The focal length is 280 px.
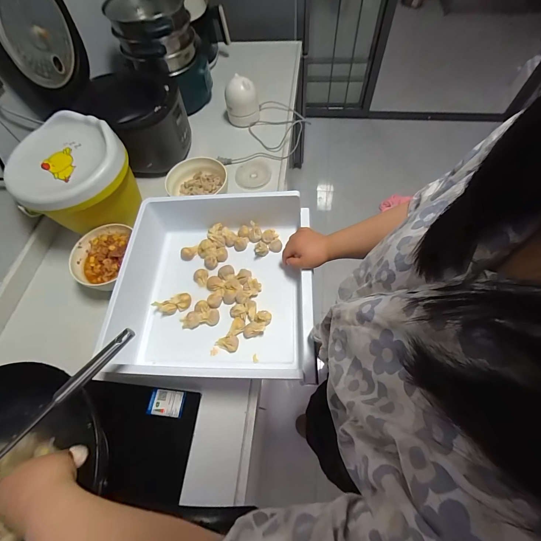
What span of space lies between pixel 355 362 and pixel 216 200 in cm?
48.0

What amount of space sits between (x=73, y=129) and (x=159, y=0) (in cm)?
48.4

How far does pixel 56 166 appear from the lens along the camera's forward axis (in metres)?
0.586

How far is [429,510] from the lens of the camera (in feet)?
0.428

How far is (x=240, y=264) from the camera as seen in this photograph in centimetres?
64.3

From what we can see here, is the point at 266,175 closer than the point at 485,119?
Yes

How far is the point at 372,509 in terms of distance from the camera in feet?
0.544

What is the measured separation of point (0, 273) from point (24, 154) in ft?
0.879

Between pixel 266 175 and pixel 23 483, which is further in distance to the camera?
pixel 266 175

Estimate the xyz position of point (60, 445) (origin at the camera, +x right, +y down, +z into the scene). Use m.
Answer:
(-0.323, 0.269, 0.428)

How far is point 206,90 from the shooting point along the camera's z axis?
0.947m

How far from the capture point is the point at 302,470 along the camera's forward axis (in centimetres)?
102.6

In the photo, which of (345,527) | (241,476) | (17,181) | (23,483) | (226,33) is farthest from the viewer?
(226,33)

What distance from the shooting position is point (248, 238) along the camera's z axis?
2.198 ft

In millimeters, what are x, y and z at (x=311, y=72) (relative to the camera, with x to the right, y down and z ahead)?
(271, -1302, 1836)

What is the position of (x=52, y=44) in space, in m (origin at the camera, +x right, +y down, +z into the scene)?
(-0.507, -0.524, 0.648)

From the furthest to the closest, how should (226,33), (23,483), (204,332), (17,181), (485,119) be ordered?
(485,119)
(226,33)
(204,332)
(17,181)
(23,483)

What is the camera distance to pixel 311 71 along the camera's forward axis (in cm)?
182.9

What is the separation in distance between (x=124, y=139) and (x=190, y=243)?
0.972 feet

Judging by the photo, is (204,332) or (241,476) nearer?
(241,476)

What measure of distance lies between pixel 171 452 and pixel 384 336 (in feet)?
1.389

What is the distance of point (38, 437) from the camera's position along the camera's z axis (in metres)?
0.432

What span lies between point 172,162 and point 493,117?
2.288m
